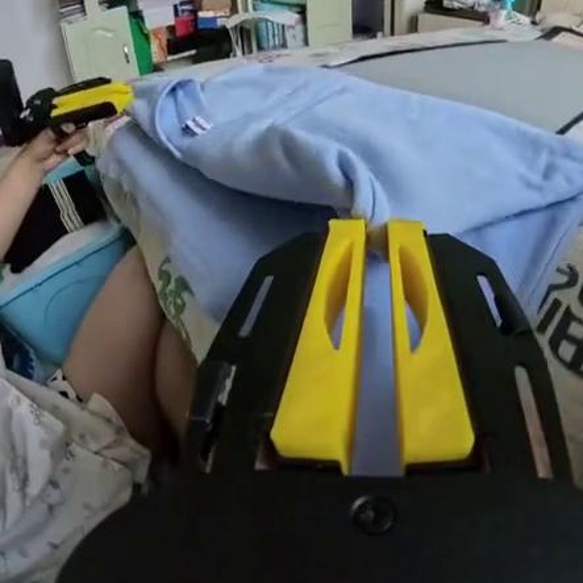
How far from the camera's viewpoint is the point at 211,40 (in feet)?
8.277

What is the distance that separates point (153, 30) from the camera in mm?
2414

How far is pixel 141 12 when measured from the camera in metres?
2.266

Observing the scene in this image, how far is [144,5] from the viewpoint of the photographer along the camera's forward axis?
7.362 feet

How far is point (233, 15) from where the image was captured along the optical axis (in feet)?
8.045

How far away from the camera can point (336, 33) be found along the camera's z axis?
9.223ft

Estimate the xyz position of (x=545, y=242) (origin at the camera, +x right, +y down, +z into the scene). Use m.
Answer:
(0.202, -0.035, 0.252)

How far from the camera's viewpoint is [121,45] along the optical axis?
2.170 metres

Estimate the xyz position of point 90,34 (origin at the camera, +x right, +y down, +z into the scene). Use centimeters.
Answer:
(-146.7, -161.3, 200.9)

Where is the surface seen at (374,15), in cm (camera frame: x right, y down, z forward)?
(67.5, -262.4, 288.8)

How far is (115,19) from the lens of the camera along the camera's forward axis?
2030mm

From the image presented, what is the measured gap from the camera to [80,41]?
200.4cm
